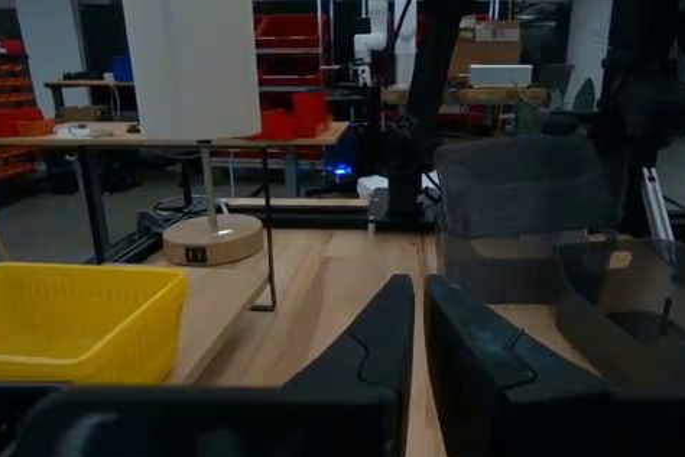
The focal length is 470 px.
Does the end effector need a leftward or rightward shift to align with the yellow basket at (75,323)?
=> For the yellow basket at (75,323), it's left.
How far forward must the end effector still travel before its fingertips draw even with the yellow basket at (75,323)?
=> Roughly 0.203 meters.
